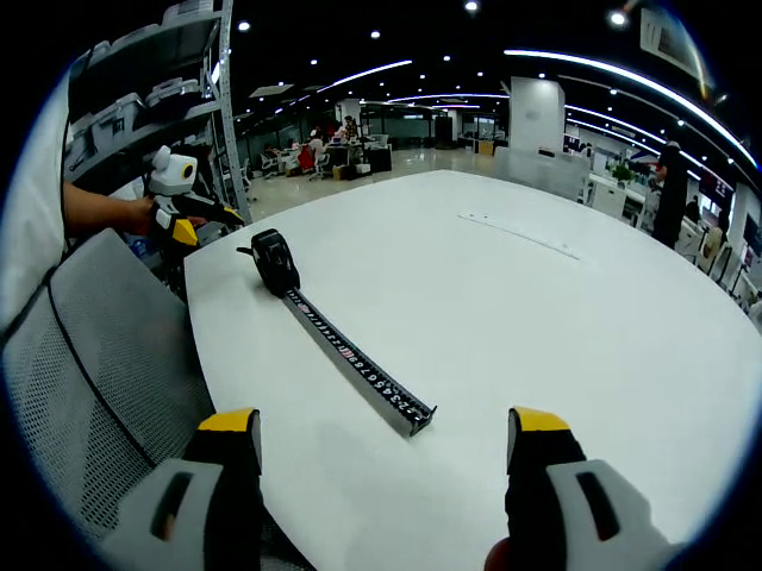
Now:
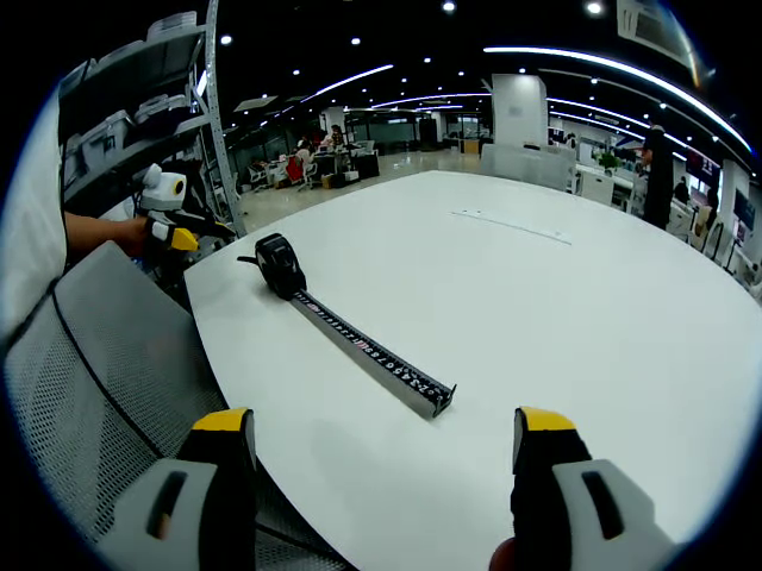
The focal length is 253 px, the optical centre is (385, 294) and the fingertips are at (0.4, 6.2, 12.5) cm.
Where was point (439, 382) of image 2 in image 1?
[420, 400]
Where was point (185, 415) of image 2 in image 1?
[171, 415]
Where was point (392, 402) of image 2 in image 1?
[372, 416]
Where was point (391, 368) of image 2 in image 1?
[373, 380]
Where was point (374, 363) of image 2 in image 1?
[357, 374]
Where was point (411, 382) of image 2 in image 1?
[392, 398]
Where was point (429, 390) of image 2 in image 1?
[408, 408]
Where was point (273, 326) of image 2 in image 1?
[264, 324]
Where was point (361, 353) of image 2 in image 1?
[345, 362]
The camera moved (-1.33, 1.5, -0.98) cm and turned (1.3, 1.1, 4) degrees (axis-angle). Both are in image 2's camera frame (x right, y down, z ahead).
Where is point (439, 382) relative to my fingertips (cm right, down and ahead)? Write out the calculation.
Match in image 1: (420, 400)
Lens distortion: too large to triangulate
Depth by eye ≈ 19.5 cm
Right of the camera ≈ 4.4 cm
Down from the camera ≈ 7.2 cm
Offset = (right, down, depth) - fingertips = (4.4, 7.2, 19.5) - (0.4, 6.2, 12.5) = (4.0, 1.0, 7.0) cm
If I closed now, would that point be between the fingertips? no
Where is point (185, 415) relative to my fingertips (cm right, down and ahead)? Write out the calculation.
Match in image 1: (171, 415)
Lens distortion: too large to triangulate
Depth by eye ≈ 15.4 cm
Right of the camera ≈ -18.1 cm
Down from the camera ≈ 10.9 cm
Offset = (right, down, depth) - fingertips = (-18.1, 10.9, 15.4) - (0.4, 6.2, 12.5) = (-18.5, 4.7, 2.9) cm
If I closed now, would that point be between the fingertips? no
